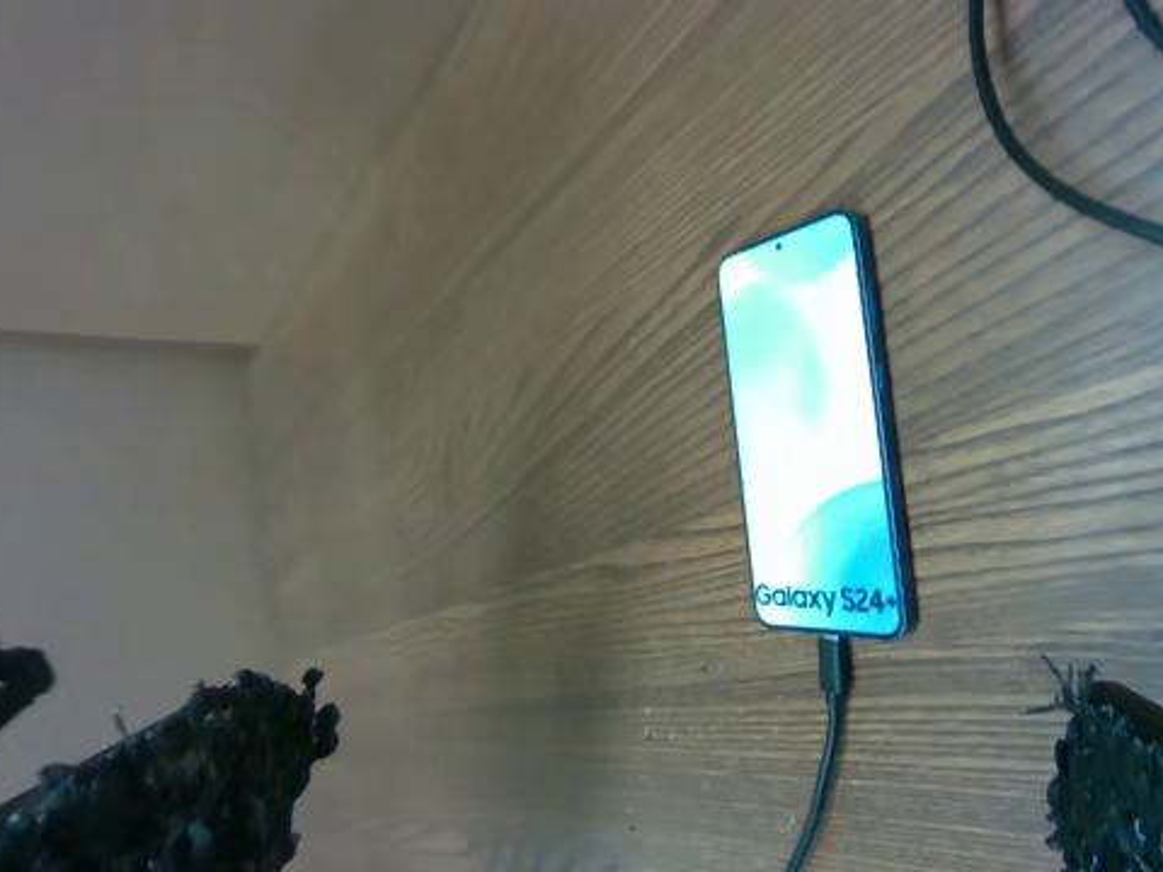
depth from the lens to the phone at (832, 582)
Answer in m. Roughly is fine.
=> The z-distance from the camera to the phone at (832, 582) is 0.30 metres.
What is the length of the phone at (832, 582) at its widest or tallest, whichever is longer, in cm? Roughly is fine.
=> In the real world, the longest dimension of the phone at (832, 582) is about 16 centimetres.
